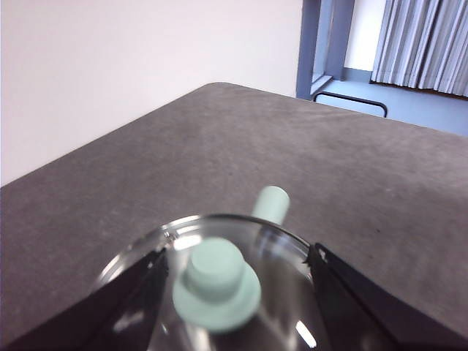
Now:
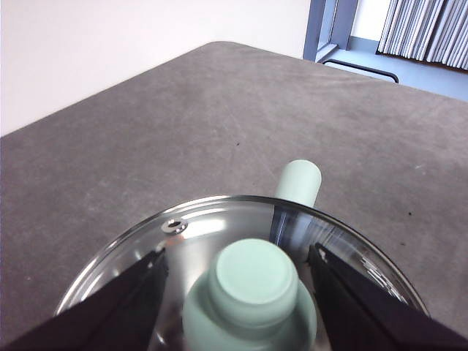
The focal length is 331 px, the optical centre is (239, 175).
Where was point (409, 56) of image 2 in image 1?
[402, 84]
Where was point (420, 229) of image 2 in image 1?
[386, 244]
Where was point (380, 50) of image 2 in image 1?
[373, 79]
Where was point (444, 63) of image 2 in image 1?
[436, 89]
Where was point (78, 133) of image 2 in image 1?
[92, 169]
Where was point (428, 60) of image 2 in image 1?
[420, 87]
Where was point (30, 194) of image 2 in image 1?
[52, 223]
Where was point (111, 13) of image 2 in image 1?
[120, 66]
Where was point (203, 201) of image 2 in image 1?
[192, 219]
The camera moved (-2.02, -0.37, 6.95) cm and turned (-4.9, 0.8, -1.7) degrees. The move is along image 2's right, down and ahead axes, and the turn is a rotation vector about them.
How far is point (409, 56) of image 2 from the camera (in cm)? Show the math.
In image 1: (402, 84)
Lens distortion: small
Without the rotation = (402, 84) rotated by (4.9, -0.8, 1.7) degrees = (404, 58)
Shift in x = 404 - 409 = -5 px, too small to triangulate
Depth by eye ≈ 306.2 cm
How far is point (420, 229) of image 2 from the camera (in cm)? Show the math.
In image 1: (386, 244)
Lens distortion: small
Without the rotation = (386, 244) rotated by (4.9, -0.8, 1.7) degrees = (377, 219)
Shift in x = 377 - 420 = -43 px
Pixels from centre = 377 - 239 = 138 px
Depth = (focal length · move right - pixels from centre · move ahead) / shift = (331 · (-2.02) - 138 · 6.95) / (-43) = (-668.62 - 959.1) / (-43) = -1627.72 / (-43) = 37.9 cm
